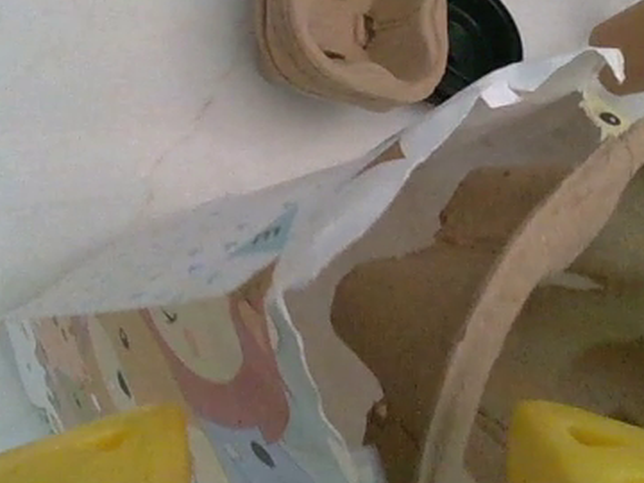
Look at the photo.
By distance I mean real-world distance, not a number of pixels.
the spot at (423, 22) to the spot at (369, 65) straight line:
5 cm
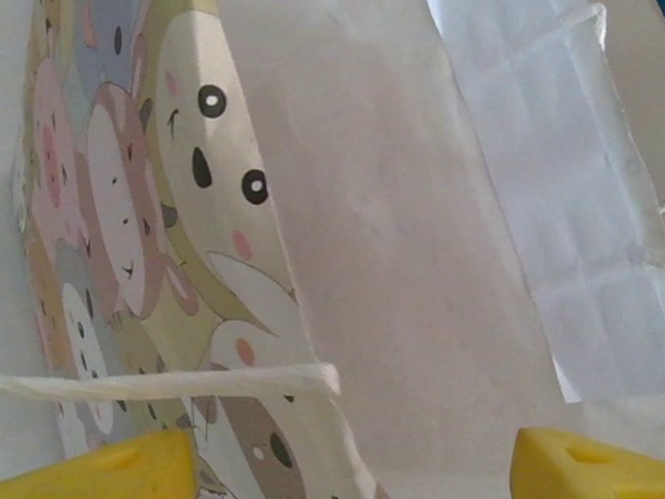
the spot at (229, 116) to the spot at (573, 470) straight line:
7 cm
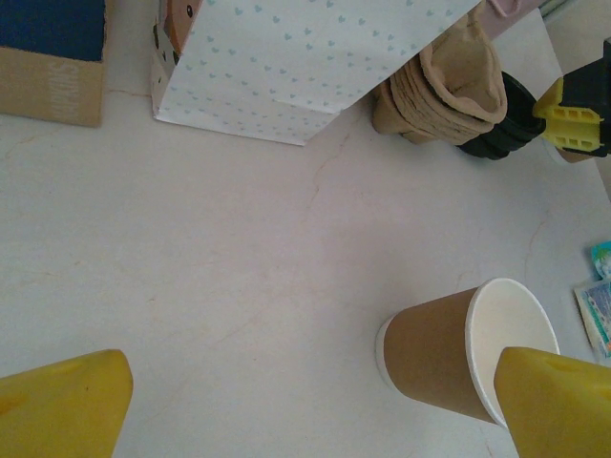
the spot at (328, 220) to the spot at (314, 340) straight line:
9 cm
